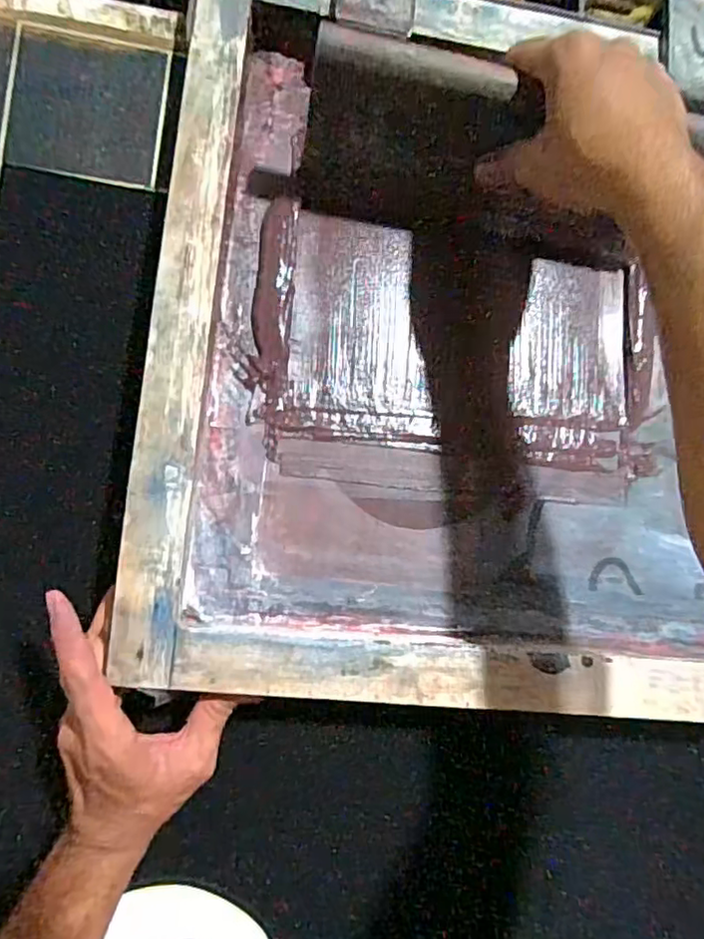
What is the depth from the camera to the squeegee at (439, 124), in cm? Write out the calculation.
Edges: (299, 178), (624, 241)
Actual size across the line of sight ≈ 21.3 cm
Apparent size = √((624 − 299)² + (241 − 178)²) = 331 px
Focal length ≈ 620 px
Distance from the camera = focal length × actual size ÷ apparent size = 620 × 21.3 ÷ 331 = 39.9 cm
